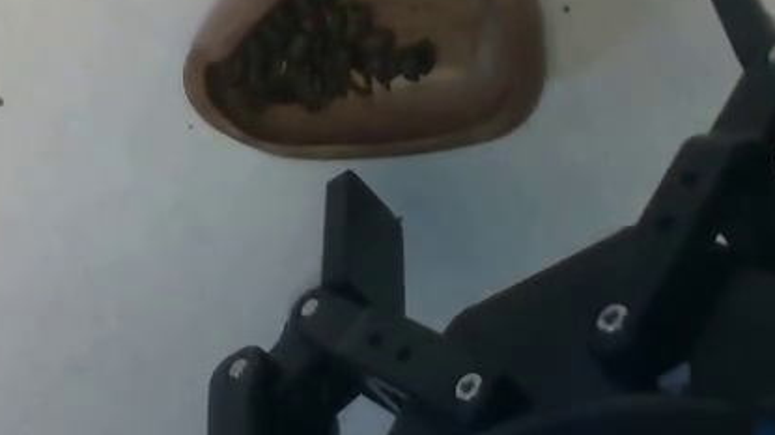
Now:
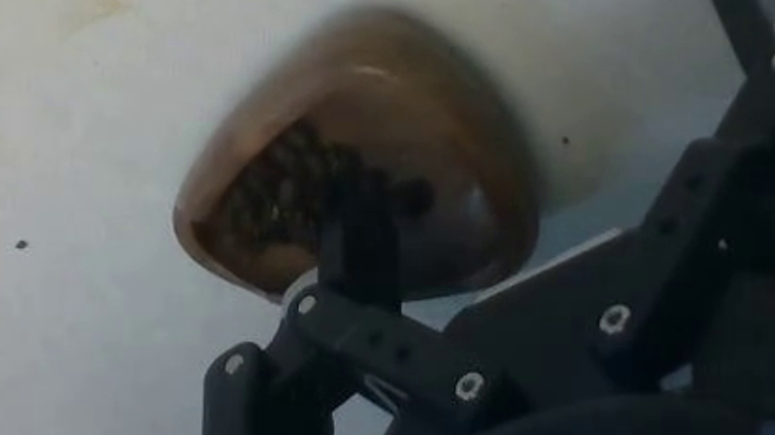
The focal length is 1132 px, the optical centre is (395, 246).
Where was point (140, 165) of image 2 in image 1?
[146, 16]
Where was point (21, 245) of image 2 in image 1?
out of view
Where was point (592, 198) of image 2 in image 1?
[585, 71]
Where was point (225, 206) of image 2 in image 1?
[239, 53]
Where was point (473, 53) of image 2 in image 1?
out of view
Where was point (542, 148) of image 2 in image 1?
[547, 15]
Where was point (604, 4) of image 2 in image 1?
out of view
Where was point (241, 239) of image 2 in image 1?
[246, 94]
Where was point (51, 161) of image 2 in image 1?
[51, 7]
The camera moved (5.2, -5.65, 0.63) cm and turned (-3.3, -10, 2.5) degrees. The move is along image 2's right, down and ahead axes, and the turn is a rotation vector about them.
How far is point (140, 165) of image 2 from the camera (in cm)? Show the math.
Match in image 1: (146, 16)
Lens distortion: small
With the camera's turn undone = (146, 16) rotated by (3.3, 10, -2.5) degrees = (335, -40)
Parallax in y = -40 − 165 = -205 px
Pixels from centre = -40 − 246 = -286 px
Depth = (focal length × move down − pixels from centre × move ahead) ÷ parallax = (1132 × (-5.65) − (-286) × 0.63) ÷ (-205) = (-6395.8 − (-180.18)) ÷ (-205) = -6215.62 ÷ (-205) = 30.3 cm
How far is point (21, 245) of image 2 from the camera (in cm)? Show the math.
Match in image 1: out of view, so can't triangulate
Depth ≈ 33.7 cm
